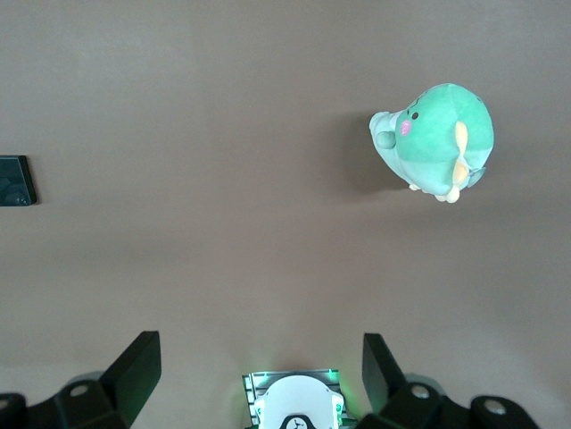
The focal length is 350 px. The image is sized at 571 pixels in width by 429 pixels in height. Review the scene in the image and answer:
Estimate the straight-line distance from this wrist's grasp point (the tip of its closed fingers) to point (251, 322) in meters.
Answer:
0.527

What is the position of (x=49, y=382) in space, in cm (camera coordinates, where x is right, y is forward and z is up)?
(-51.0, 73.3, -35.8)

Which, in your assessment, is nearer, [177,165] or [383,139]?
[383,139]

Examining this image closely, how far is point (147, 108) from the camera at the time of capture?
53.2 centimetres

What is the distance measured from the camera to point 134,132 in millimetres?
545

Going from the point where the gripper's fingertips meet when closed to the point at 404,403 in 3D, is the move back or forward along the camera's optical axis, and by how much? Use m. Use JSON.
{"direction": "back", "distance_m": 0.065}

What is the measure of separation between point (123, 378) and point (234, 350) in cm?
61.7

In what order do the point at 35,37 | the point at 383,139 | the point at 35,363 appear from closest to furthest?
the point at 383,139 → the point at 35,37 → the point at 35,363

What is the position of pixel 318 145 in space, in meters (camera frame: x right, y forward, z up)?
(0.048, 0.546, 0.111)

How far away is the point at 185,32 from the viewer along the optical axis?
49.3 cm

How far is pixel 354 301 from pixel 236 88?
42.4 centimetres

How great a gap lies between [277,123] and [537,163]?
0.421 meters

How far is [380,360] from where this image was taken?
0.401 feet

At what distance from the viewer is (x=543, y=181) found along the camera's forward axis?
0.557 m

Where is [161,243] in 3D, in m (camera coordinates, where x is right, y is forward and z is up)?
(-0.225, 0.612, -0.049)

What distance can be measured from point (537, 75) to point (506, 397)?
63.3cm

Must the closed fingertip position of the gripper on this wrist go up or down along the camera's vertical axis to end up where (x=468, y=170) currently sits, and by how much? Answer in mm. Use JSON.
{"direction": "up", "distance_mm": 109}

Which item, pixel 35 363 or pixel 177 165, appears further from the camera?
pixel 35 363

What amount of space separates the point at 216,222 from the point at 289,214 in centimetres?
12.7

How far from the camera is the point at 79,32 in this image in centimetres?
49.6

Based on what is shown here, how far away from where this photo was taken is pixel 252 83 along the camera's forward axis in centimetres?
51.6

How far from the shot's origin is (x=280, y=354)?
0.692 m

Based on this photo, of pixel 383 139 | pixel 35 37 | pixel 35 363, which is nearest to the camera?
pixel 383 139

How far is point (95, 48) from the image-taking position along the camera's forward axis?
0.503 meters

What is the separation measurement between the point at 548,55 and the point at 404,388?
1.925 feet

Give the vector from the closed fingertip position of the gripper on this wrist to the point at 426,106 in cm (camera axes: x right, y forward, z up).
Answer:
(16.2, 21.2, 17.9)

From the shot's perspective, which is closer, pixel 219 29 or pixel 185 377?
pixel 219 29
